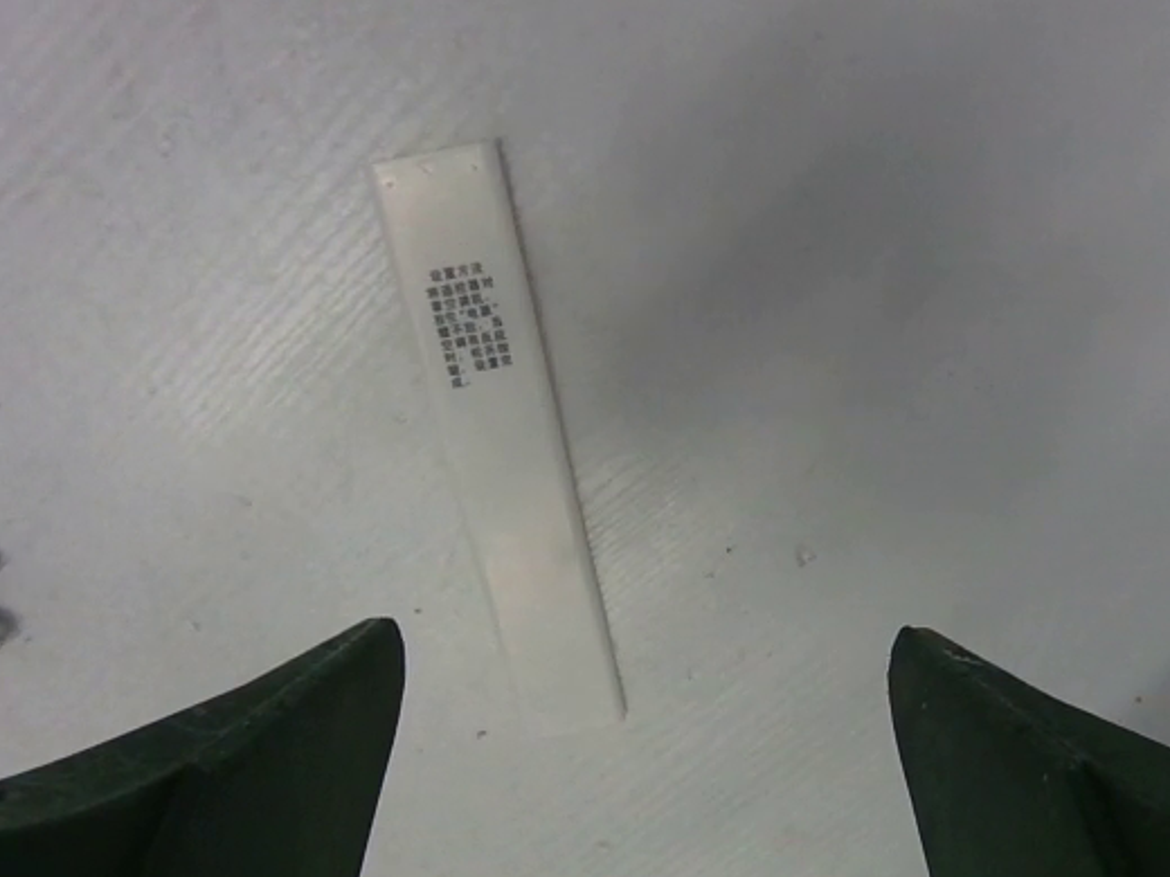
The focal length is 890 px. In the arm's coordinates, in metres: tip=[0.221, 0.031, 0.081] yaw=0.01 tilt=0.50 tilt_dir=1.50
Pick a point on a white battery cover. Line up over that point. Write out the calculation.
White battery cover: pixel (498, 399)
Going straight down, the gripper lands at: (636, 493)
Error right in the picture ≈ -0.032 m
Error up in the picture ≈ 0.025 m
Picture right, in the arm's axes = (cos(yaw), sin(yaw)) = (cos(0.01), sin(0.01)) = (1.000, 0.010)
Picture up, in the arm's axes = (-sin(yaw), cos(yaw)) = (-0.010, 1.000)
Move = error right × picture right + error up × picture up = -0.032 × (1.000, 0.010) + 0.025 × (-0.010, 1.000) = (-0.032, 0.025) m
Target = tip + move = (0.221, 0.031) + (-0.032, 0.025) = (0.189, 0.056) m
Distance to move = √((-0.032)² + 0.025²) = 0.041 m
Already lined up (within 0.02 m)? 0.041 ≥ 0.02, so no
